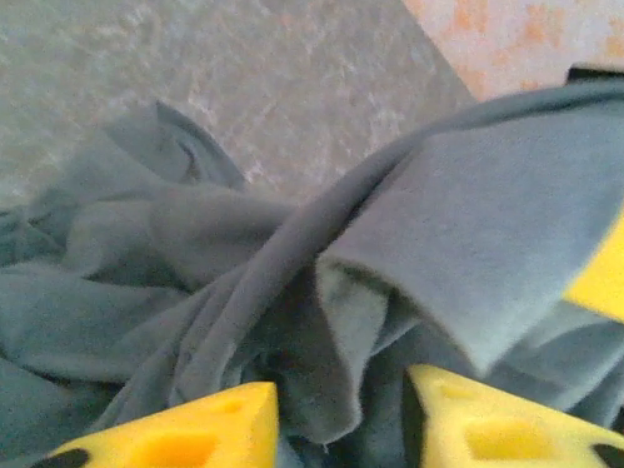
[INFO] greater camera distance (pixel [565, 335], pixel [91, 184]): pixel [91, 184]
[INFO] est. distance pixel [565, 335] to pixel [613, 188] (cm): 6
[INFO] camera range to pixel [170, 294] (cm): 26
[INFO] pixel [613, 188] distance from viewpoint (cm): 9
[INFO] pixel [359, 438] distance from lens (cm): 17
